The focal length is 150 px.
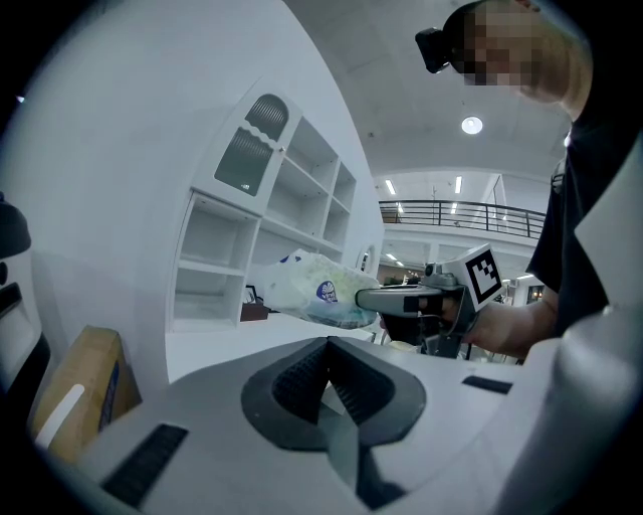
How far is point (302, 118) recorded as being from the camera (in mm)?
672

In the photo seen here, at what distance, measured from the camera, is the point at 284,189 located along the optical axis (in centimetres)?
93.3

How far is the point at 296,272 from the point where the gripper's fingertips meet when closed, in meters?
0.06

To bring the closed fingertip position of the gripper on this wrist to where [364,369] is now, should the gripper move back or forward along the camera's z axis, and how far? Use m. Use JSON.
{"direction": "back", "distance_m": 0.041}

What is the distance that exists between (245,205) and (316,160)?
76.6 cm

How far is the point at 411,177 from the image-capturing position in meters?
4.51

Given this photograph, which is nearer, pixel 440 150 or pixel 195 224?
pixel 195 224

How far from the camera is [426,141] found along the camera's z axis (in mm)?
3527

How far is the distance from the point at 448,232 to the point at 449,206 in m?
1.23

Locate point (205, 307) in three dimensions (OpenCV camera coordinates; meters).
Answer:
(-0.595, 0.247, 0.637)

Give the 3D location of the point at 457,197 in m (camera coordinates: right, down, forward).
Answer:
(4.738, -2.152, 4.084)

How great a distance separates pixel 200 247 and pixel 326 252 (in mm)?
887

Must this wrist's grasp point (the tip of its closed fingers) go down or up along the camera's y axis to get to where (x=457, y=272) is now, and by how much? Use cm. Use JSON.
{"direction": "up", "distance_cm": 3.7}

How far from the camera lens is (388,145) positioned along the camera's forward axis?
160.63 inches

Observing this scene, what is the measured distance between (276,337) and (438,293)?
67.0 cm

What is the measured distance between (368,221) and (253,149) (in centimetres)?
174.4

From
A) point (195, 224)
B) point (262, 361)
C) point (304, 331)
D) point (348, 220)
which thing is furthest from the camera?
point (348, 220)

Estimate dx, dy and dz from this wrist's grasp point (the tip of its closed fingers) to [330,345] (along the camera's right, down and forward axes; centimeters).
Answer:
(-0.3, 0.8, -1.1)

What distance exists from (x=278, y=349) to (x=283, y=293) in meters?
0.06

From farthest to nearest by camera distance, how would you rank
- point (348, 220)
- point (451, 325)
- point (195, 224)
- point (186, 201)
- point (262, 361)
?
point (348, 220) → point (195, 224) → point (186, 201) → point (451, 325) → point (262, 361)

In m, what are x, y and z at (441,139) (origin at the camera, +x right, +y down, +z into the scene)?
(3.727, -3.759, 3.283)

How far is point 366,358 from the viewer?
0.07m

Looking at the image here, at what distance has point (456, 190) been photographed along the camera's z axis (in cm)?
398.3

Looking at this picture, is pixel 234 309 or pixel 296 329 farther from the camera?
pixel 296 329

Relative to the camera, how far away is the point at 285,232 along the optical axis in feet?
2.80

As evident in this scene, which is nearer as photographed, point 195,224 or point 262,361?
point 262,361

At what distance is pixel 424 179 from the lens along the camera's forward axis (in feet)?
14.28
